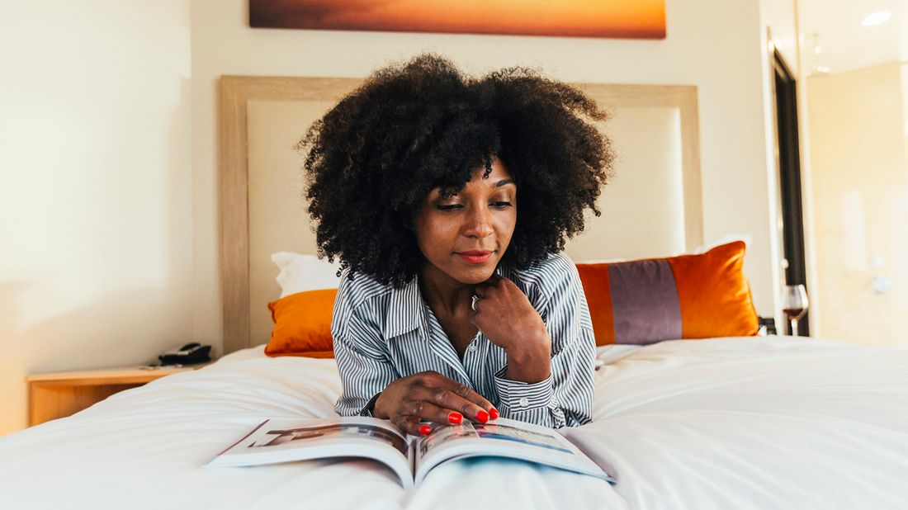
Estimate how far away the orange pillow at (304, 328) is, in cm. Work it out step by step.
Edge pixels: (263, 349), (332, 349)
Actual size across the line of sight ~ 23.5 cm
Size in the image = 332 - 263 = 69 px
Focal length ~ 670 px
Depth = focal length * actual size / size in the image = 670 * 23.5 / 69 = 228.2 cm
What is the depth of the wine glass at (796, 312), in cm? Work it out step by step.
Edge pixels: (794, 284), (794, 335)
Actual size across the line of sight ~ 19.8 cm
Size in the image = 335 - 284 = 51 px
Depth = focal length * actual size / size in the image = 670 * 19.8 / 51 = 260.1 cm
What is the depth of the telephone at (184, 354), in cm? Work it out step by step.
Edge pixels: (157, 357), (211, 351)
Actual size across the line of sight ~ 21.6 cm
Size in the image = sqrt((211 - 157)**2 + (357 - 351)**2) = 54 px
Depth = focal length * actual size / size in the image = 670 * 21.6 / 54 = 268.0 cm
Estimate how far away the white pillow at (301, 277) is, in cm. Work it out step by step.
Edge pixels: (275, 278), (340, 278)
Actual size across the line of sight ~ 25.8 cm
Size in the image = 340 - 275 = 65 px
Depth = focal length * actual size / size in the image = 670 * 25.8 / 65 = 265.9 cm
